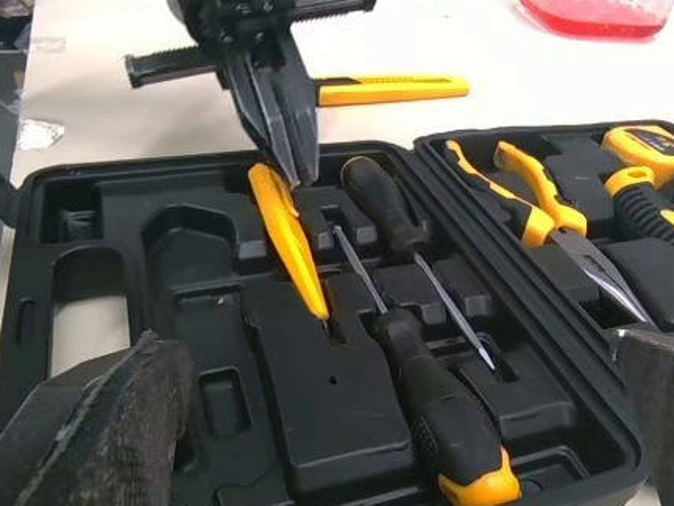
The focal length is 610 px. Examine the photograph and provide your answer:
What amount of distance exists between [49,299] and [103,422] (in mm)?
185

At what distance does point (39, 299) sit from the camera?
9.14 inches

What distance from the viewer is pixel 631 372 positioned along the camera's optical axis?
96mm

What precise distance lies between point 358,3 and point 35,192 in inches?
7.39

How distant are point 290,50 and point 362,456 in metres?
0.201

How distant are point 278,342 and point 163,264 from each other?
8.0 cm

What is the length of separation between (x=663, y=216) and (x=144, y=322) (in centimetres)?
26.0

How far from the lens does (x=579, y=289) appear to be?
260 millimetres

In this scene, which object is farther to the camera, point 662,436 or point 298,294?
point 298,294

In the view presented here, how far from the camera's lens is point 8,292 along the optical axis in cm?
23.2

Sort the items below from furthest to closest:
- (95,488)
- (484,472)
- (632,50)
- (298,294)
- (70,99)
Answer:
(632,50) → (70,99) → (298,294) → (484,472) → (95,488)

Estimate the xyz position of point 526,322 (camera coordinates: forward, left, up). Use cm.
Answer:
(23.9, -7.4, -2.7)

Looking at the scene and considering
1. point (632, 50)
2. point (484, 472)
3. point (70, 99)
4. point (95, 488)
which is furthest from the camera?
point (632, 50)

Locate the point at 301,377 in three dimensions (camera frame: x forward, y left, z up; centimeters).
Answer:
(21.7, 1.2, -4.3)

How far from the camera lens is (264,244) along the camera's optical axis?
0.280 m

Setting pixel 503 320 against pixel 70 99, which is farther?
pixel 70 99

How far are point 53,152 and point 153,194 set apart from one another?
0.112 metres

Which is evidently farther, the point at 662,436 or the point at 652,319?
the point at 652,319

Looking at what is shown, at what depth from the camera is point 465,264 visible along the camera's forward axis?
0.274 m

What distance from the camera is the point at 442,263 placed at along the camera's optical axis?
27.6 cm

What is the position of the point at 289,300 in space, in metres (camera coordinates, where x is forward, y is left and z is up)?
(0.249, 0.019, -0.019)

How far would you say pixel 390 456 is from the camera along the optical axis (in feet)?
0.636

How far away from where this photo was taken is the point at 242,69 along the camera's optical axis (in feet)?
0.992
